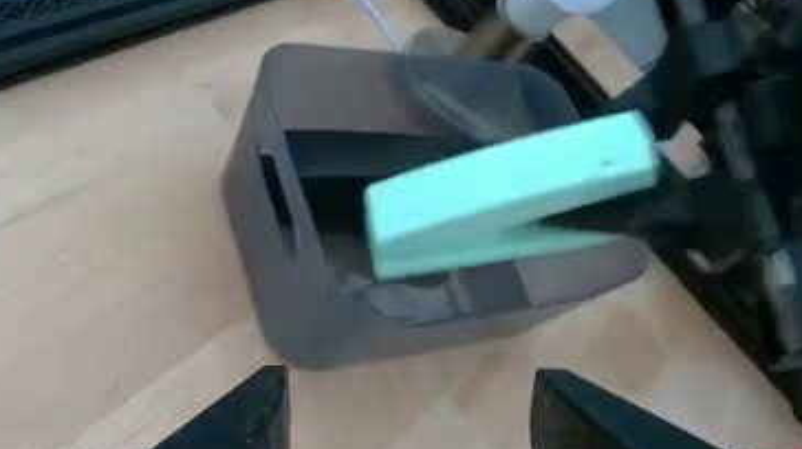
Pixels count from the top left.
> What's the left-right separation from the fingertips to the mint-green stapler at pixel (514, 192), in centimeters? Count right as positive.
5.8
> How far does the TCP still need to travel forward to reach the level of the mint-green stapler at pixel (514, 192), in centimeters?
17.8
